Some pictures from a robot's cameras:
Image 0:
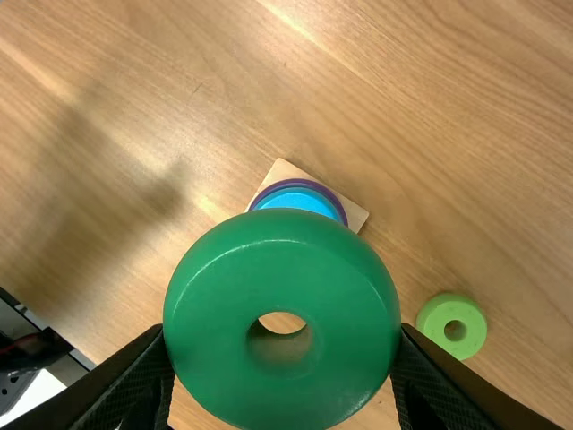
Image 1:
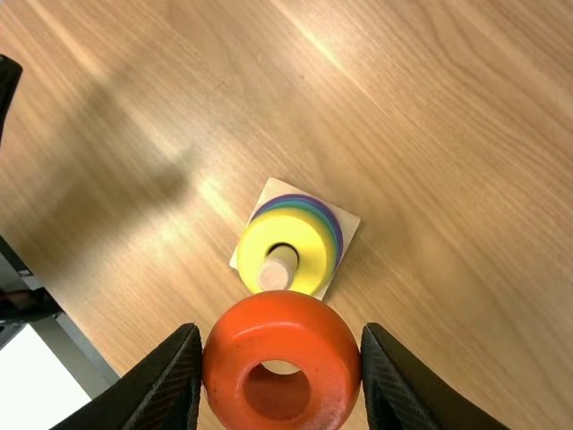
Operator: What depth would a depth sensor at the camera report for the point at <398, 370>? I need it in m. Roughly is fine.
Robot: About 0.07 m.
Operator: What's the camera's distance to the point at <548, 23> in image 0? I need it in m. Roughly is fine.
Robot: About 0.27 m.
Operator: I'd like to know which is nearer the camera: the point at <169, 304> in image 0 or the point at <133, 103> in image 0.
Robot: The point at <169, 304> in image 0.
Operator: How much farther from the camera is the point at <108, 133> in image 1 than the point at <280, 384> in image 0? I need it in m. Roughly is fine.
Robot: 0.24 m.
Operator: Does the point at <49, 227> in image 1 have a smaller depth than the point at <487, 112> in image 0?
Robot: No.
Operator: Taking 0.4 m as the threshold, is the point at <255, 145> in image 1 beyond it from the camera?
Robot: No.
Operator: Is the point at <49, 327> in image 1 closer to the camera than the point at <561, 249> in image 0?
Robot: No.
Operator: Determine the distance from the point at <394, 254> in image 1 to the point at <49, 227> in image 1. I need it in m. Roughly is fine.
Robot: About 0.32 m.
